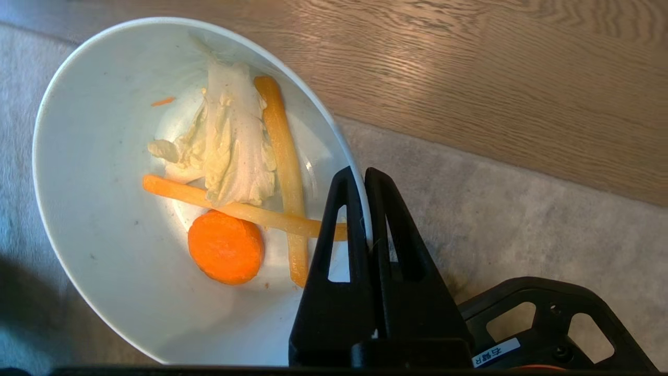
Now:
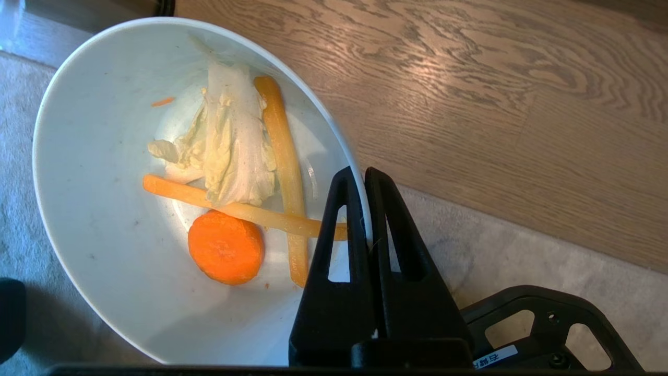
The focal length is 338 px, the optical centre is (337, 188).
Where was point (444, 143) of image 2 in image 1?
[398, 74]
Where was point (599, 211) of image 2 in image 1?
[558, 136]
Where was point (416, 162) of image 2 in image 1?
[371, 95]
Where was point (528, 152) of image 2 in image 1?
[484, 78]
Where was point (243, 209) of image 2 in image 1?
moved
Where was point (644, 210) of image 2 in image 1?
[602, 132]
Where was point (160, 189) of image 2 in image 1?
moved
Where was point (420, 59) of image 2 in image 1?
out of view
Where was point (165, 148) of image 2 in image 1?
moved
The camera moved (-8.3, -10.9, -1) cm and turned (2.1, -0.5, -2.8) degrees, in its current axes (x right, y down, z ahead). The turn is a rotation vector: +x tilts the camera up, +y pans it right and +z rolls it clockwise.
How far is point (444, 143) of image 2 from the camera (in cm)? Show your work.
Match in image 1: (398, 74)
Lens distortion: small
Corrected for the turn = (398, 74) rotated by (-2.1, 0.5, 2.8) degrees = (405, 91)
Disparity in y = 91 - 143 = -52 px
Pixels from centre = 91 - 188 = -97 px
Depth = (focal length * move down - pixels from centre * move ahead) / disparity = (338 * (-10.9) - (-97) * (-1)) / (-52) = (-3684.2 - 97) / (-52) = -3781.2 / (-52) = 72.7 cm
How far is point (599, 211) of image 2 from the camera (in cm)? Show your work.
Match in image 1: (558, 136)
Lens distortion: small
Corrected for the turn = (558, 136) rotated by (-2.1, 0.5, 2.8) degrees = (563, 159)
Disparity in y = 159 - 211 = -52 px
Pixels from centre = 159 - 188 = -29 px
Depth = (focal length * move down - pixels from centre * move ahead) / disparity = (338 * (-10.9) - (-29) * (-1)) / (-52) = (-3684.2 - 29) / (-52) = -3713.2 / (-52) = 71.4 cm
